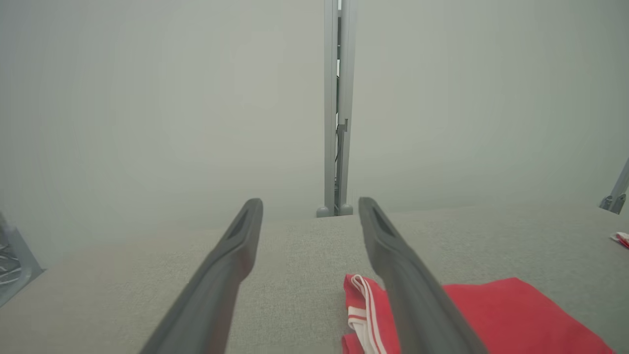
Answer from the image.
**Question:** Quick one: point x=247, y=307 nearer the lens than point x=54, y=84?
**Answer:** yes

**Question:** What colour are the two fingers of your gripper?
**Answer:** The gripper fingers are grey.

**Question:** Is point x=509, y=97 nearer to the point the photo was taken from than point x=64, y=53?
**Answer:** no

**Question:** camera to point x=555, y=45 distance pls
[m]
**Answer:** Close to 0.616 meters.

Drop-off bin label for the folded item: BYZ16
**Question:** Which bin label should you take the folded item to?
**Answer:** The folded item should go to the bin labelled BYZ16.

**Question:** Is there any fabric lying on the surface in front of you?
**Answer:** Yes, there is.

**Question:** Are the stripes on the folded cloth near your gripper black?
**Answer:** No, the stripes on the cloth near your gripper are white.

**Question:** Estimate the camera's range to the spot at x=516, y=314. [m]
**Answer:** 0.201 meters or so.

